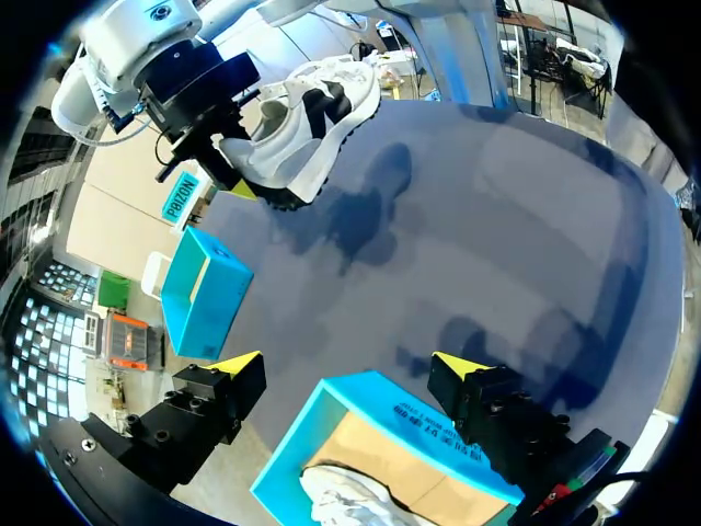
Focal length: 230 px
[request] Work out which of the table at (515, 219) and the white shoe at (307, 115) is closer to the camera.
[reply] white shoe
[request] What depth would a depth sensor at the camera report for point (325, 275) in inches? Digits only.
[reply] 18.5
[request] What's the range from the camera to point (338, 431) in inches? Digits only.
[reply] 13.5
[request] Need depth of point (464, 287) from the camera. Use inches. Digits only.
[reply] 12.9
